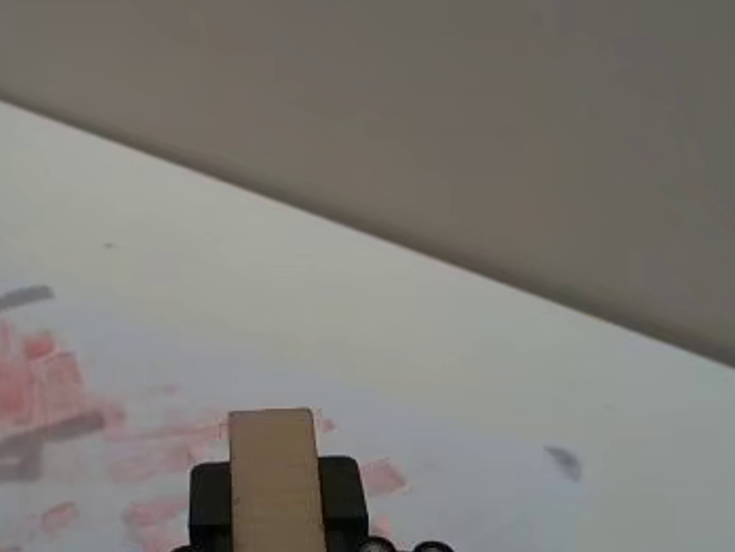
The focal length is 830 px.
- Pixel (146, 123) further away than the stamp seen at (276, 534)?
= yes
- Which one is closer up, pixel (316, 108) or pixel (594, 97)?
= pixel (594, 97)
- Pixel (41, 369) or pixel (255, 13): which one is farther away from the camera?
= pixel (255, 13)
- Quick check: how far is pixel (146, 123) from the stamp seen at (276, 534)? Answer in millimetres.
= 376
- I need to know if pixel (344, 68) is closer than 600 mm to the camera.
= yes
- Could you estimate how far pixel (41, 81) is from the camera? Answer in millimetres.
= 507
